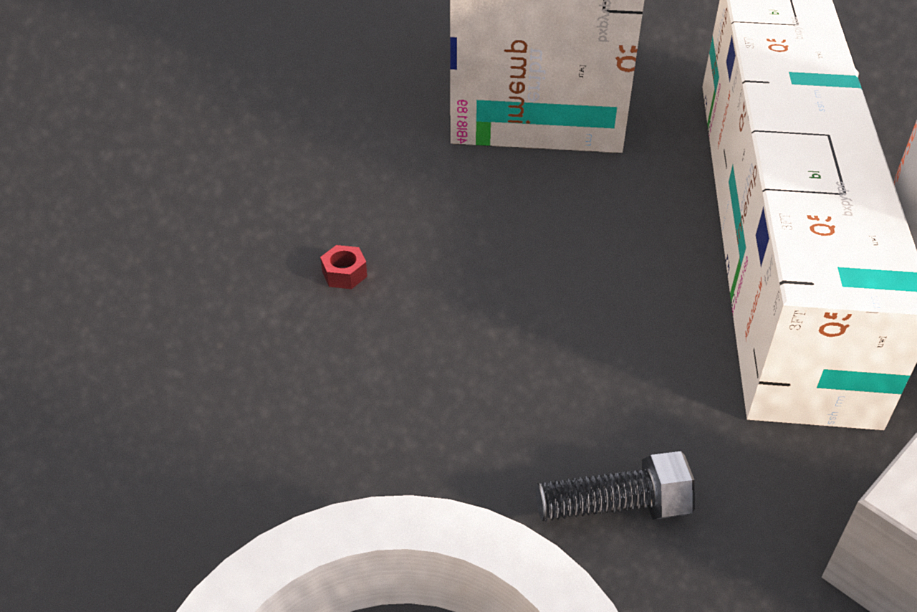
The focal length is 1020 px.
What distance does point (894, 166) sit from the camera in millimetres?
370

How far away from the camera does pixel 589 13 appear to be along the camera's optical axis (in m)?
0.336

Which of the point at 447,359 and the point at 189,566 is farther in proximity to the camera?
the point at 447,359

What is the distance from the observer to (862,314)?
252 millimetres

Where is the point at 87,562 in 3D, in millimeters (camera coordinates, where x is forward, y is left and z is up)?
(252, 92, -64)

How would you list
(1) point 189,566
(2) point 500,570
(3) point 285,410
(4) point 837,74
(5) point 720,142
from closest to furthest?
1. (2) point 500,570
2. (1) point 189,566
3. (3) point 285,410
4. (4) point 837,74
5. (5) point 720,142

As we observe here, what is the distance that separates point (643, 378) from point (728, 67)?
0.405 feet

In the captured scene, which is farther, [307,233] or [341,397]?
[307,233]

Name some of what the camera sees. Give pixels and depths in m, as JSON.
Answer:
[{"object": "bolt", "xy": [624, 491], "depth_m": 0.255}]

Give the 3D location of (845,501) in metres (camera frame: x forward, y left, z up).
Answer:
(0.266, -0.101, -0.051)

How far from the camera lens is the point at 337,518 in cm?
23.3

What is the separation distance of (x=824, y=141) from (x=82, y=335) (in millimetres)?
230

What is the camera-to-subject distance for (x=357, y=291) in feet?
1.056

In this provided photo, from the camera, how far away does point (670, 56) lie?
424 millimetres

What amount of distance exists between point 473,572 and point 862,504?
0.288ft

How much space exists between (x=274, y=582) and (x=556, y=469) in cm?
8.5

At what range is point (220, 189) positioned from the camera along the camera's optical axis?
0.359 meters

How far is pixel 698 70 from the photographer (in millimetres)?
416
